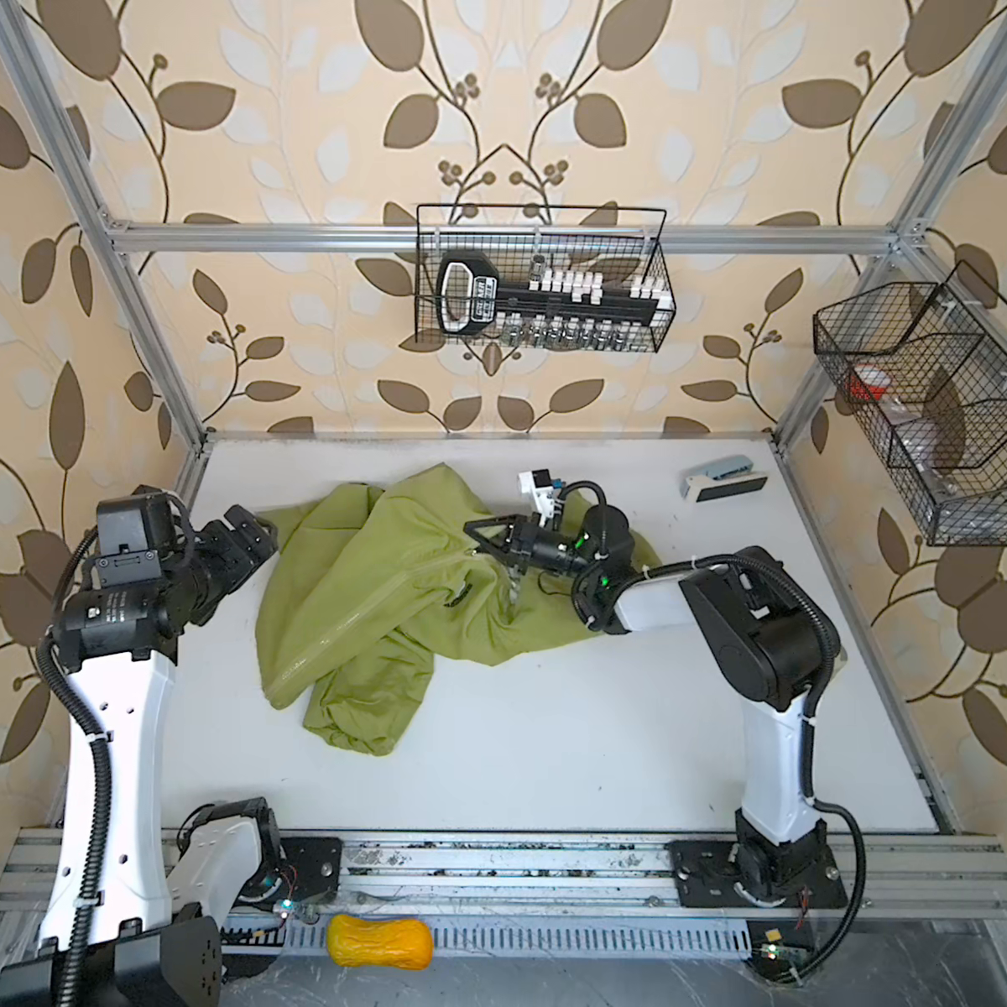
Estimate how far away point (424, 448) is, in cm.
121.9
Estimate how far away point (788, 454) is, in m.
1.269
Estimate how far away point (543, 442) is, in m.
1.242
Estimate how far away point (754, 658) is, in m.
0.537
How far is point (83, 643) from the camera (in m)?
0.460
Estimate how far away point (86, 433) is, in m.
0.919
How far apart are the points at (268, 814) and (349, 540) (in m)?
0.383
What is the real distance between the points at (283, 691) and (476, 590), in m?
0.311
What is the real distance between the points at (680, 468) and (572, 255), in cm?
46.6
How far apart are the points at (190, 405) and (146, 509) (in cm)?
73.9
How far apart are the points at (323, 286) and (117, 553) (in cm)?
63.8
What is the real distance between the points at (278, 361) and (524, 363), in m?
0.448
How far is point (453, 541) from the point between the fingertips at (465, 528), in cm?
3.1
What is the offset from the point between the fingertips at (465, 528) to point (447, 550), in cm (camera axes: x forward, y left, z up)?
2.0, 2.5, -3.4
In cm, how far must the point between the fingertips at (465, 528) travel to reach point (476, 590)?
9.5
